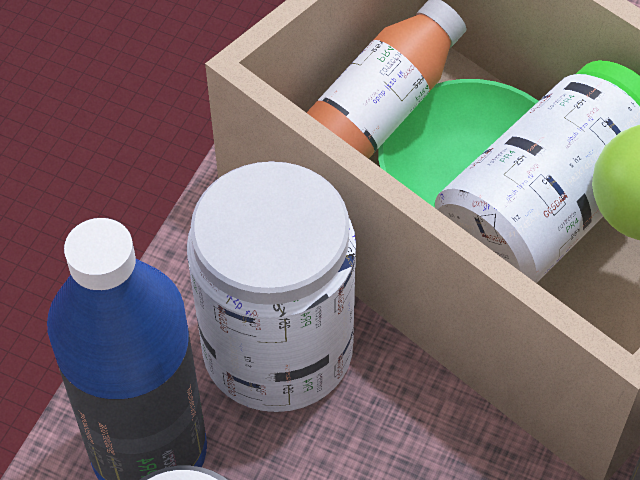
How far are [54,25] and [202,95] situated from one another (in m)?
0.25

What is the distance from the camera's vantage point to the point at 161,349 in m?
0.67

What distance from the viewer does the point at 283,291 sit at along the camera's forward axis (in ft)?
2.32

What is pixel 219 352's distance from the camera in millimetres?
775

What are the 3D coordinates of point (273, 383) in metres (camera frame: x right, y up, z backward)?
(-0.025, -0.078, -0.780)

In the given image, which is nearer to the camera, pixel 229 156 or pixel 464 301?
pixel 464 301

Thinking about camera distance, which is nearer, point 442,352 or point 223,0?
point 442,352

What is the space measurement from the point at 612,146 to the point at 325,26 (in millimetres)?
196

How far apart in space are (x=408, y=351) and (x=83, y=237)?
26.5 cm

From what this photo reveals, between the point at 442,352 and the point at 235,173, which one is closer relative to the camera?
the point at 235,173

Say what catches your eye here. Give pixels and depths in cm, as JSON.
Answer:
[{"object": "bottle", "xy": [389, 78], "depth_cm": 84.9}]

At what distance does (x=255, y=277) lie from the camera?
2.332ft

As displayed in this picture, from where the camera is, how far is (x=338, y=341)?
0.78 m

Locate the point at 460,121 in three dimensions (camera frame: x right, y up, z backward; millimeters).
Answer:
(90, 76, -914)

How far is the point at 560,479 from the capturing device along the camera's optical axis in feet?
2.60

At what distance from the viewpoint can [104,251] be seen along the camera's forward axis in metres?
0.63

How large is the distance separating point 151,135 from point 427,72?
3.677ft

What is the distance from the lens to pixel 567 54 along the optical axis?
2.875 ft
